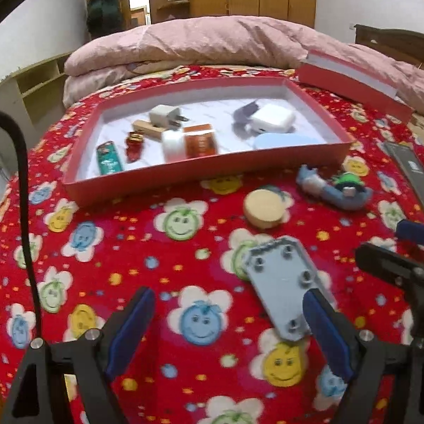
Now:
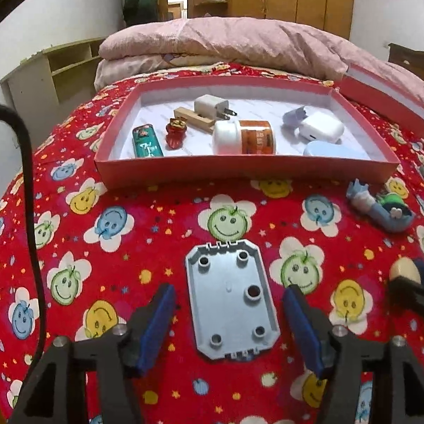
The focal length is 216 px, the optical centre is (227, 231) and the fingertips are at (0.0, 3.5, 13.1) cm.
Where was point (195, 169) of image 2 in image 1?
[149, 179]
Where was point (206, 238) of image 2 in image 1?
[163, 239]
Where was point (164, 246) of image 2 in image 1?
[129, 250]
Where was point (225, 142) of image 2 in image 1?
[172, 151]
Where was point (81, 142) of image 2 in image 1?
[52, 165]
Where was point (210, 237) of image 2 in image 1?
[166, 237]
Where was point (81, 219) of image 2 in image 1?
[59, 236]
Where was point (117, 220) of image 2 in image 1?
[89, 233]
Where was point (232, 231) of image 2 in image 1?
[185, 230]
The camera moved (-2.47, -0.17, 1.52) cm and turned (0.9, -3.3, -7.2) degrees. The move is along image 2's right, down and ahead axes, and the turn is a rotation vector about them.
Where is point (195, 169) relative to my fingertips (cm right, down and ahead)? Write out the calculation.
In image 1: (149, 179)
Lens distortion: too large to triangulate
Depth by eye ≈ 15.0 cm
Right of the camera ≈ -2.3 cm
Down from the camera ≈ -4.5 cm
Offset = (right, down, depth) − fingertips = (-2.3, -4.5, 15.0) − (0.0, 3.5, 13.1) = (-2.3, -8.0, 1.9) cm
Between the fingers? no
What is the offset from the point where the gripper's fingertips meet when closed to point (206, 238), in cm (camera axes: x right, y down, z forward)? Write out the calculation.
In image 1: (163, 239)
Lens distortion: too large to triangulate
Depth by eye ≈ 14.1 cm
Right of the camera = (x − centre x) × depth ÷ focal length = (206 − 227) × 14.1 ÷ 216 = -1.4 cm
Down from the camera = (y − centre y) × depth ÷ focal length = (238 − 231) × 14.1 ÷ 216 = 0.5 cm
Offset = (right, down, depth) − fingertips = (-1.4, 0.5, 14.1) − (0.0, 3.5, 13.1) = (-1.4, -3.0, 1.0) cm
Between the fingers? no
